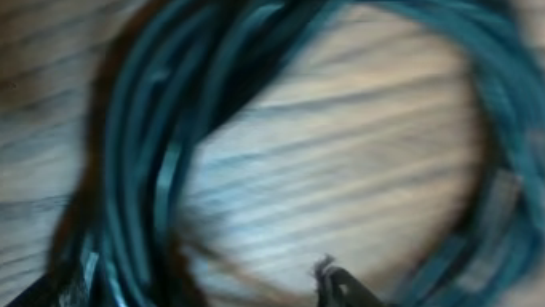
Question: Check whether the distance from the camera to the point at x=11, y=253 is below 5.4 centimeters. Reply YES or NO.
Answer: NO.

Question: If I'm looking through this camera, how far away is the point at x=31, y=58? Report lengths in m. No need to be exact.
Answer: 0.10 meters.

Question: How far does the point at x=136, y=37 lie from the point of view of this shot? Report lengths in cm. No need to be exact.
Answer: 11 centimeters.

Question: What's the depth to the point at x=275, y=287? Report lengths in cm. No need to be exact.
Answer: 16 centimeters.

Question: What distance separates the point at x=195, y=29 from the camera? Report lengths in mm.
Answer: 106 millimeters.

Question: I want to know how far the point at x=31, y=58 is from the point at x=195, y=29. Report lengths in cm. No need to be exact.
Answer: 3 centimeters.

